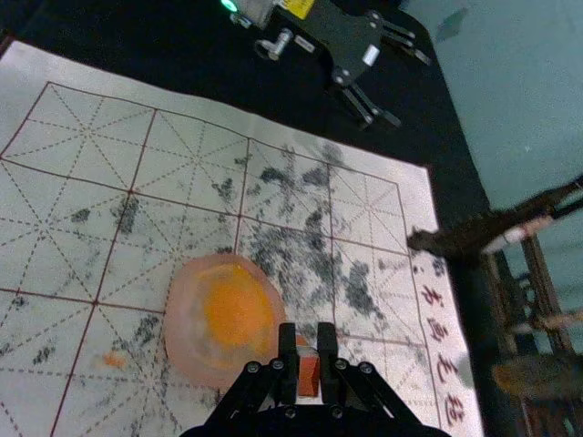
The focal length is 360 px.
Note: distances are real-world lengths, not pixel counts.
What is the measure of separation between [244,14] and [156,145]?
0.145 meters

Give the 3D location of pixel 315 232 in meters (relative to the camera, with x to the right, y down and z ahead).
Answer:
(0.027, 0.014, 0.367)

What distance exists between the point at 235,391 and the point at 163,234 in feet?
0.676

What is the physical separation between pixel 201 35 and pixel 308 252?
12.05 inches

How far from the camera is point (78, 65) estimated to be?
0.358 metres

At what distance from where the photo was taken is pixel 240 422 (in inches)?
4.20

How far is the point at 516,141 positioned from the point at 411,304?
293 mm

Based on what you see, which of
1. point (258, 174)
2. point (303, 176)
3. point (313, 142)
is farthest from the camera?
point (313, 142)

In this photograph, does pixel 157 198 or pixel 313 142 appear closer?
pixel 157 198

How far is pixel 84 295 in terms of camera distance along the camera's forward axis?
0.261 metres

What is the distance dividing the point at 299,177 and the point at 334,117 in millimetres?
123

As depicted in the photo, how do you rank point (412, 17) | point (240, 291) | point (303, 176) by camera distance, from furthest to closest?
point (412, 17), point (303, 176), point (240, 291)

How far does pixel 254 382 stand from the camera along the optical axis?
13.0cm

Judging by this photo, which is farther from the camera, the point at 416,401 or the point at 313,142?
the point at 313,142

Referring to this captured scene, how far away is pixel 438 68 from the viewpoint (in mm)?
654

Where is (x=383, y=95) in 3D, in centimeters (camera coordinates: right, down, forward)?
(14.3, -18.7, 54.0)

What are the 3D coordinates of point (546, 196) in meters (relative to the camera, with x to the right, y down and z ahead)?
(0.226, -0.020, 0.312)

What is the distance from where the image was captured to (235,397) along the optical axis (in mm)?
122

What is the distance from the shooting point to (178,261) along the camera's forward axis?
0.299 m

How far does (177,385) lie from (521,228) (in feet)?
1.037

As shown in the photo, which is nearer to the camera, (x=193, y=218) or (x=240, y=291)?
(x=240, y=291)

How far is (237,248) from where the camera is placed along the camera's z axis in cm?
32.5

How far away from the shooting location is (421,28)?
0.727 metres
